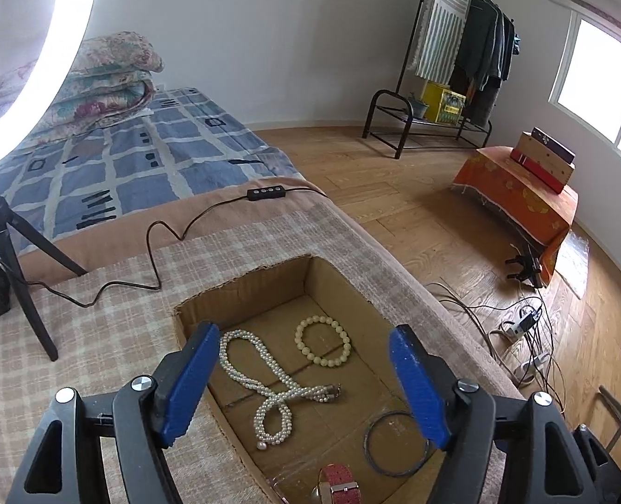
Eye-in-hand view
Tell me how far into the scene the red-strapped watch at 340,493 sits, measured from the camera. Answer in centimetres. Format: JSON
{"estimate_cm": 14.2}
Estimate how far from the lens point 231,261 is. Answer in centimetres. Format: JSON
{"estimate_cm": 36.4}
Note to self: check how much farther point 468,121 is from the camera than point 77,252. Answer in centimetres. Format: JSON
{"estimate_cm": 170.1}
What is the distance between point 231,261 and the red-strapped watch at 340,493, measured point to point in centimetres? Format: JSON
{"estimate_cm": 29.6}
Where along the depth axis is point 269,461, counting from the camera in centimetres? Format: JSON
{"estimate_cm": 19.6}
